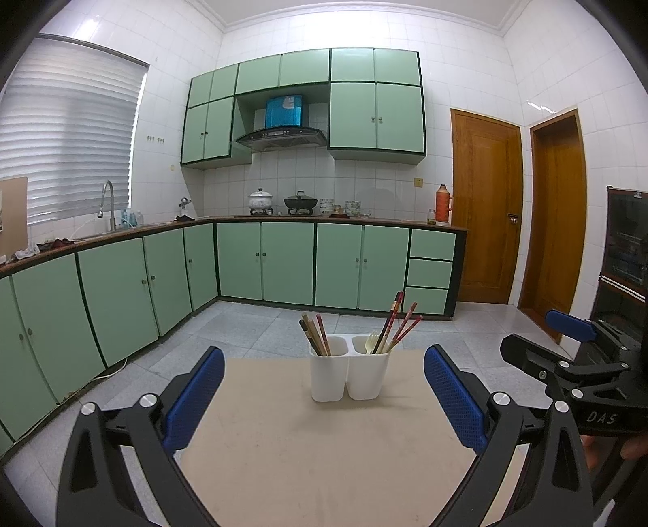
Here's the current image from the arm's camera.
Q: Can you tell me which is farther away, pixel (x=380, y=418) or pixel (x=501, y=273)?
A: Pixel (x=501, y=273).
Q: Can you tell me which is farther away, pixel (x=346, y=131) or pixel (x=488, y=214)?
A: Pixel (x=488, y=214).
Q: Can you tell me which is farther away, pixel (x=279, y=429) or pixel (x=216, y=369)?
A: Pixel (x=279, y=429).
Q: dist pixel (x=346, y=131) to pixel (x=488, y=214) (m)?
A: Approx. 1.61 m.
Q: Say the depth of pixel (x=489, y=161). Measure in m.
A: Approx. 1.92 m.
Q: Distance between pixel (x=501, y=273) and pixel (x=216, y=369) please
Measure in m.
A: Approx. 2.89 m.
